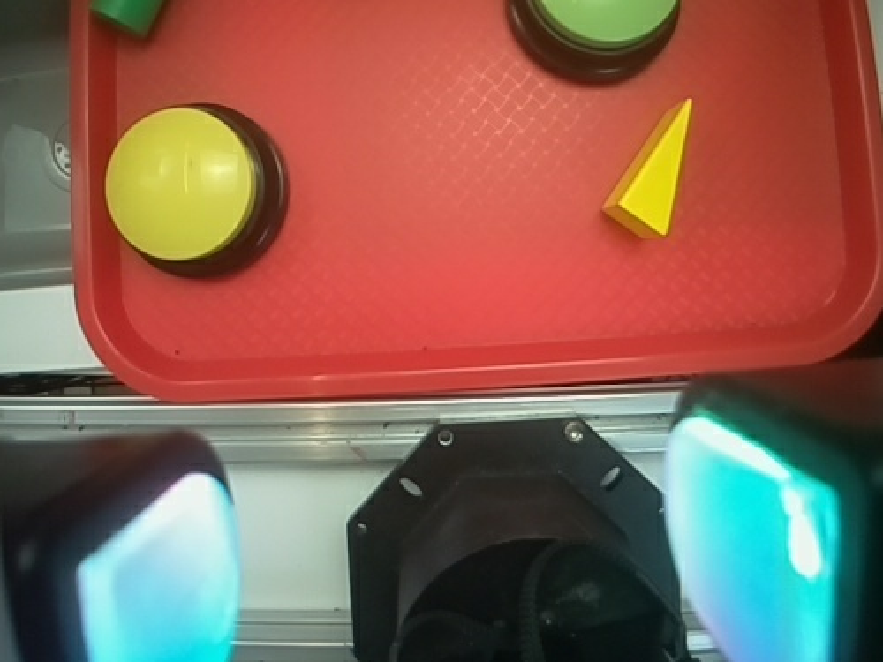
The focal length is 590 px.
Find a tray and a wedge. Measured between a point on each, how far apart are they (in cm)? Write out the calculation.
Tray: pixel (454, 304), depth ≈ 29.3 cm
Wedge: pixel (652, 172), depth ≈ 26.7 cm
Difference in the image plane ≈ 11.1 cm
Depth difference = 29.3 − 26.7 = 2.6 cm
Distance = √(difference in the image plane² + depth difference²) = √(11.1² + 2.6²) = 11.4 cm
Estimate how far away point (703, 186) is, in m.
0.297
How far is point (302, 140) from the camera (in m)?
0.295
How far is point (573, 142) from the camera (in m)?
0.296
